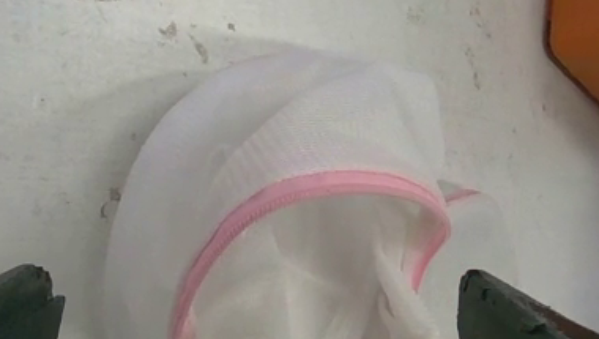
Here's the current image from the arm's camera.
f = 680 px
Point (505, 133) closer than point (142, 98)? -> Nope.
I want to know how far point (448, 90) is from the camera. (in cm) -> 41.7
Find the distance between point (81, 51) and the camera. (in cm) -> 23.9
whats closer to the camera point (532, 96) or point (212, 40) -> point (212, 40)
